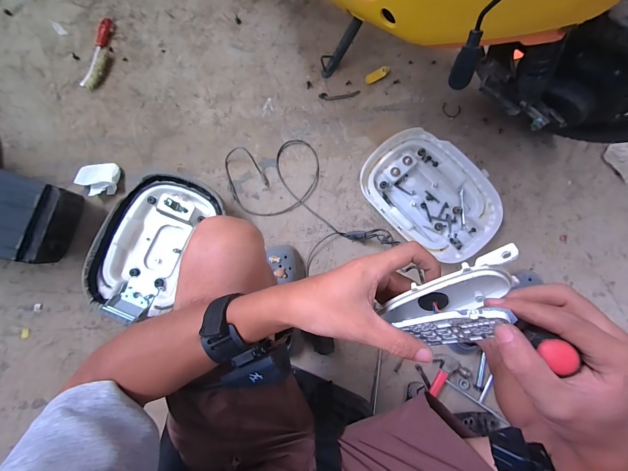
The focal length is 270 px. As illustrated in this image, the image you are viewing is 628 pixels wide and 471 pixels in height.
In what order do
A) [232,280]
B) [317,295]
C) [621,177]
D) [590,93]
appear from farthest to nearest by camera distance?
[621,177], [590,93], [232,280], [317,295]

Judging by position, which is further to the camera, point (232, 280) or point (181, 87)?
point (181, 87)

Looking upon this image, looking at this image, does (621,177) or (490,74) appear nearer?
(490,74)

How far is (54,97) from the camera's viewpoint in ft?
2.53

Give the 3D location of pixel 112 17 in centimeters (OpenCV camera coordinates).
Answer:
(-60.5, -65.4, 82.2)

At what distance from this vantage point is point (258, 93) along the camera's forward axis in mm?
795

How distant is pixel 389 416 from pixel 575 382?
0.29 meters

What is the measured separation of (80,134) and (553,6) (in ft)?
3.37

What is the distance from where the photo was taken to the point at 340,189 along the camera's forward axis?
2.465ft

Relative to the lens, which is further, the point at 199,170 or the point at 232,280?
the point at 199,170

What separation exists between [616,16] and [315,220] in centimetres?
63.5

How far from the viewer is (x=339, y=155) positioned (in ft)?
2.51

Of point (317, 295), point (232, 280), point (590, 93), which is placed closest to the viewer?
point (317, 295)

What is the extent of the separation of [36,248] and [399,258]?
0.76 m

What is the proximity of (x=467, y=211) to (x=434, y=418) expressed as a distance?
524 mm

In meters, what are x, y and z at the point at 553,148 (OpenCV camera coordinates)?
(0.655, -0.239, 0.749)

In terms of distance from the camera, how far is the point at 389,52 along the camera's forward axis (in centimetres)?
80.3

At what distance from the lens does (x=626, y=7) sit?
412mm

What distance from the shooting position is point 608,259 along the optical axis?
708mm

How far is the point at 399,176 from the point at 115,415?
705 mm

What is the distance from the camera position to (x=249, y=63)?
2.641 feet

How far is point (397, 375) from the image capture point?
68.1 cm

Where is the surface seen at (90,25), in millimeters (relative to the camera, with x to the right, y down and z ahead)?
(-675, -635, 826)
